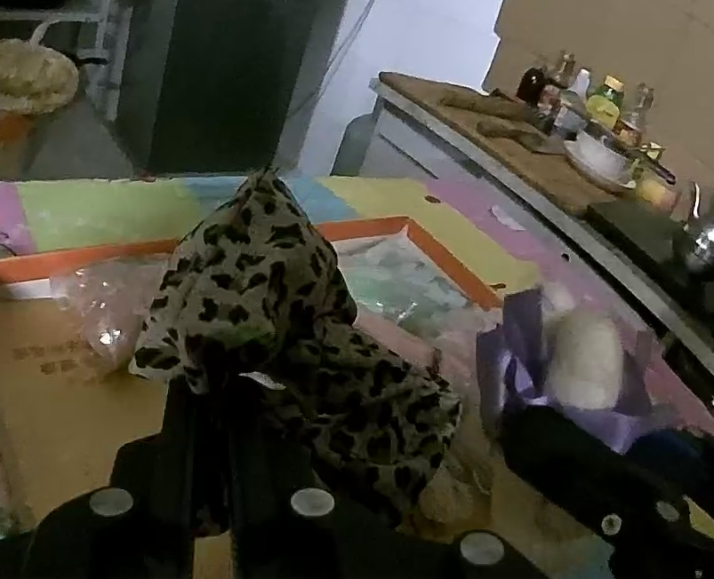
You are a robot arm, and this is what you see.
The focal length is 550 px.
Input: So how much further back is the surface at column 278, row 112 than the surface at column 528, row 409, then?
a. 37.2 inches b. 80.2 inches
Output: b.
Input: Could you work out the distance between the surface at column 653, row 233 and the surface at column 303, row 135?
a. 21.8 inches b. 66.8 inches c. 38.2 inches
Output: b.
Input: What depth does the camera see the surface at column 79, row 148 at?
a. 36.6 inches b. 77.5 inches
Output: a.
Input: Relative to the camera, is the surface at column 472, row 139 farther off than the surface at column 303, row 135?
a. Yes b. No
Output: b.
Input: Estimate how far from the lens the surface at column 653, row 233 is.
a. 54.4 inches b. 37.0 inches
Output: b.
Input: what depth is the surface at column 126, row 115 at
a. 77.7 inches b. 45.3 inches
Output: a.
Input: Not the pixel distance, the real one: how far is the surface at column 528, row 409 from the surface at column 79, row 148?
a. 142.3 inches b. 76.0 inches c. 40.6 inches d. 266.4 inches
Output: c.
Input: The surface at column 278, row 112 is how far from the surface at column 472, row 139?
a. 52.4 inches b. 76.3 inches c. 111.2 inches
Output: a.
